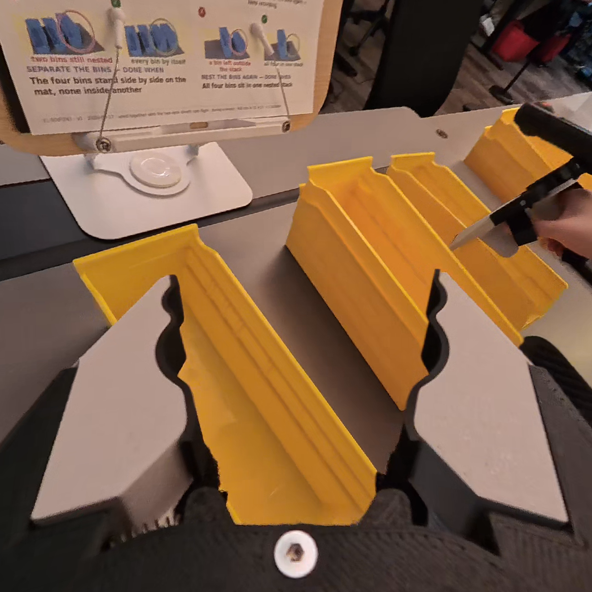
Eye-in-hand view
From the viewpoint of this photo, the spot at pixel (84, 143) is 29.7cm away.
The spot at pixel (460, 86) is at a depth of 308.9cm.
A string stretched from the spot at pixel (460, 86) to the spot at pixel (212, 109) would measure 351.0cm.
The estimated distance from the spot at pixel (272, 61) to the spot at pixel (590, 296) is 75.4cm.
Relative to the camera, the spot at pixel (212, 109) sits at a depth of 35.2cm.
